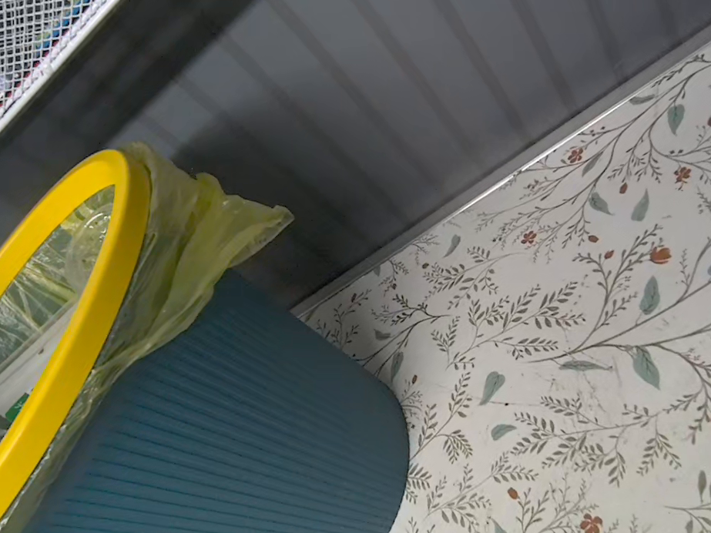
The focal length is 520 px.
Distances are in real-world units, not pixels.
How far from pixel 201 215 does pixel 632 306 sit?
1.043 feet

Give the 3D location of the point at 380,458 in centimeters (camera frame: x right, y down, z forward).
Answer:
(2.3, 15.2, 43.2)

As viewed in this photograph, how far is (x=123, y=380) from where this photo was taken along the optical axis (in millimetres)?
284

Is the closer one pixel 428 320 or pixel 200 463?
pixel 200 463

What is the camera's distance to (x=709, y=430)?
30.3 centimetres

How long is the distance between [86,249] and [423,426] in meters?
0.311

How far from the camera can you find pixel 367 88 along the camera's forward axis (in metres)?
0.518

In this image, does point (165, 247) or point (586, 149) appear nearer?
point (165, 247)

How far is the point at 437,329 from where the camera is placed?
511 mm

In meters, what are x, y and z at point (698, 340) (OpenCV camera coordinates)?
(0.245, 0.049, 0.334)

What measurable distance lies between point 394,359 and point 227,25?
0.323m

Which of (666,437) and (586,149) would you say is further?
(586,149)

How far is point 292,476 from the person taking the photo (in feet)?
1.197

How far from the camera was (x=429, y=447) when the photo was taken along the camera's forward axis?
1.489 ft

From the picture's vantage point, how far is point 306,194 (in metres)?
0.608

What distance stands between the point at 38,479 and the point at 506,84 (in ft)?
1.561

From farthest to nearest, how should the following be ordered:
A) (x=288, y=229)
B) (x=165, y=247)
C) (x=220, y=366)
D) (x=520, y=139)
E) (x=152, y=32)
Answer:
(x=288, y=229)
(x=520, y=139)
(x=152, y=32)
(x=220, y=366)
(x=165, y=247)

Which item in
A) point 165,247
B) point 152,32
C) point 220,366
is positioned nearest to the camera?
point 165,247

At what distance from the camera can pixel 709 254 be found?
0.356m

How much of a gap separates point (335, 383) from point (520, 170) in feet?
0.950

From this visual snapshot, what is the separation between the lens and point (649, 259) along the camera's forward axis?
38.8 centimetres

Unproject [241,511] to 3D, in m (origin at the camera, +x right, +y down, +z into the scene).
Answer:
(-0.071, 0.149, 0.346)

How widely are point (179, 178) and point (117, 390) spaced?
0.392ft
